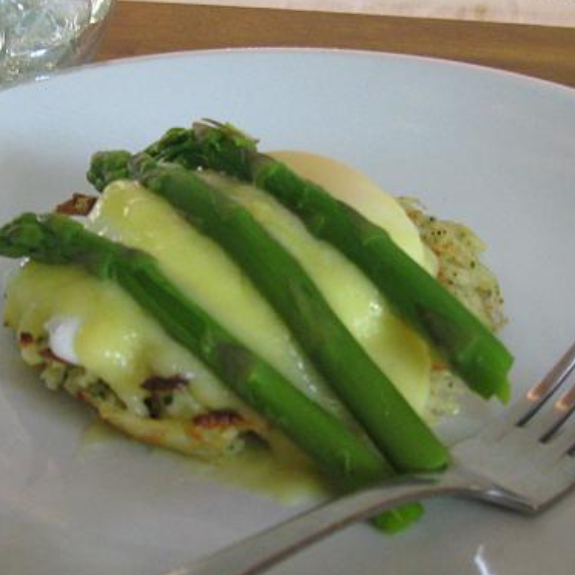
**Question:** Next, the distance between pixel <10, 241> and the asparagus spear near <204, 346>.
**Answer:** 2.4 inches

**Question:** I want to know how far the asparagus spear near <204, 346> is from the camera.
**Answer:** 13.4 inches

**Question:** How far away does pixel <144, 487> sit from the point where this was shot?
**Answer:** 13.2 inches

